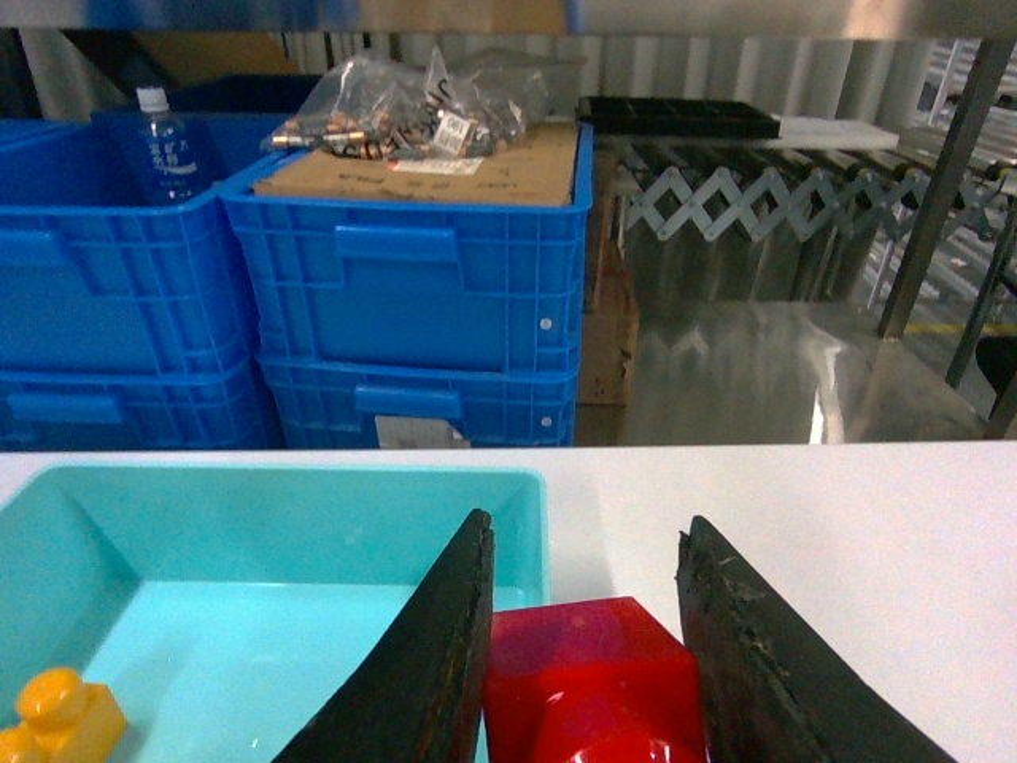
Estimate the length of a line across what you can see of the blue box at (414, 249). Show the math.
Physical size ≈ 29.9 cm
Edges: (243, 249), (583, 249)
Size in pixels = 583 − 243 = 340 px
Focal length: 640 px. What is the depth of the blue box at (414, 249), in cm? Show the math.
Distance from the camera = focal length × physical size / size in pixels = 640 × 29.9 / 340 = 56.3 cm
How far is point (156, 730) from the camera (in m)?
0.35
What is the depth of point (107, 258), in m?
0.53
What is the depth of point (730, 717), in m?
0.08
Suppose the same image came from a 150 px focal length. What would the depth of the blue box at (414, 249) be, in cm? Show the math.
Distance from the camera = focal length × physical size / size in pixels = 150 × 29.9 / 340 = 13.2 cm
